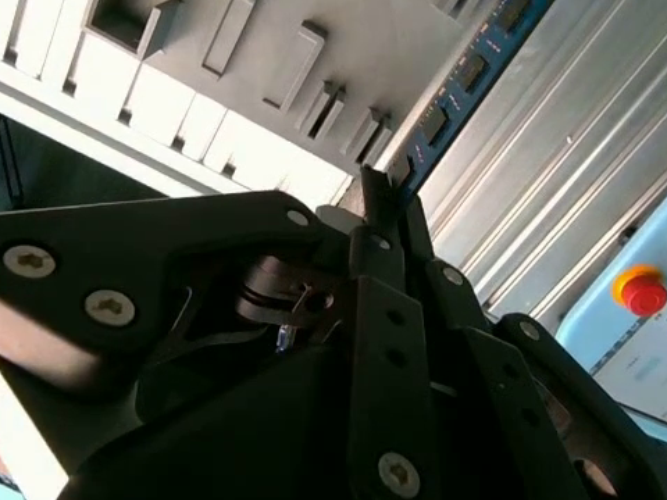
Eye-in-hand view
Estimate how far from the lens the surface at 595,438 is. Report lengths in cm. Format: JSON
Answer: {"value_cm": 10.3}
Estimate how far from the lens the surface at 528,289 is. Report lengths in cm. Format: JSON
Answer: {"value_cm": 45.0}
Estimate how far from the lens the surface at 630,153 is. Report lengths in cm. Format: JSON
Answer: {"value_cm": 38.7}
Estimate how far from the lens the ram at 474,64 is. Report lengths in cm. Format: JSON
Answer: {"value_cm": 14.3}
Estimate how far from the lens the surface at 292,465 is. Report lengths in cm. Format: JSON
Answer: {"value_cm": 6.9}
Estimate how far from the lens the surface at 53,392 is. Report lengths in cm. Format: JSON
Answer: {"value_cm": 7.2}
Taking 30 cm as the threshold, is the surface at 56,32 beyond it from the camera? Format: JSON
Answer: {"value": true}
